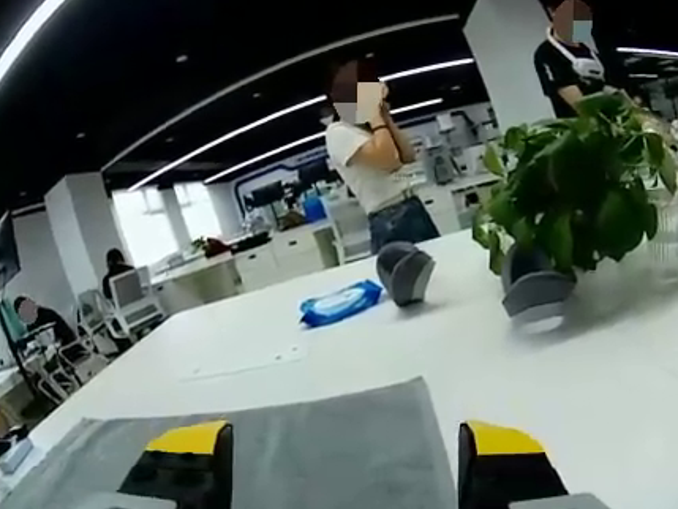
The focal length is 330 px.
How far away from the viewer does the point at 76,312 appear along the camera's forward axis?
3.224 m

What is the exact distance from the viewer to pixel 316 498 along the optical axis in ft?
0.795

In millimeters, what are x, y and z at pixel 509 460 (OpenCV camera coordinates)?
(48, 57, 71)

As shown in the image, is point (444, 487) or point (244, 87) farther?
point (244, 87)

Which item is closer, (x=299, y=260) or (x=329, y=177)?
(x=299, y=260)

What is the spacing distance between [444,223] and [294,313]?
2171 millimetres

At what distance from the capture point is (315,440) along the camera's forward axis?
331 millimetres

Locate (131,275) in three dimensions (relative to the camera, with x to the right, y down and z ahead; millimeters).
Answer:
(-2047, 179, 2852)

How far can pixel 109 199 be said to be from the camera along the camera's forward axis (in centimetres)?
430.8

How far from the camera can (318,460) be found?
296 mm

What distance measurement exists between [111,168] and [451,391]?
570.2 cm

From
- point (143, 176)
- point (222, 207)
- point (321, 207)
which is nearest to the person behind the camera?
point (321, 207)

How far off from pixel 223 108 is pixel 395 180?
398.1 cm

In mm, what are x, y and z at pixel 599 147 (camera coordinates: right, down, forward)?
(352, -152, 335)

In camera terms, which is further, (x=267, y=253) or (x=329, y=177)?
(x=329, y=177)

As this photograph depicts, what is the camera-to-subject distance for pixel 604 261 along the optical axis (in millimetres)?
490

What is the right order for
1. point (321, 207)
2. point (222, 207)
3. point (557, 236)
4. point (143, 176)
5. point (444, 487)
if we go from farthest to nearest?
point (222, 207), point (143, 176), point (321, 207), point (557, 236), point (444, 487)

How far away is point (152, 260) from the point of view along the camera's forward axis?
16.879 ft

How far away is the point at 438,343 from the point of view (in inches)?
18.02

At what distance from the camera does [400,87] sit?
515.7 centimetres

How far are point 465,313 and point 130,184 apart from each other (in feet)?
19.991

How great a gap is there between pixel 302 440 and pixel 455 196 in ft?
9.166

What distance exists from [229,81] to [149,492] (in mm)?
4289
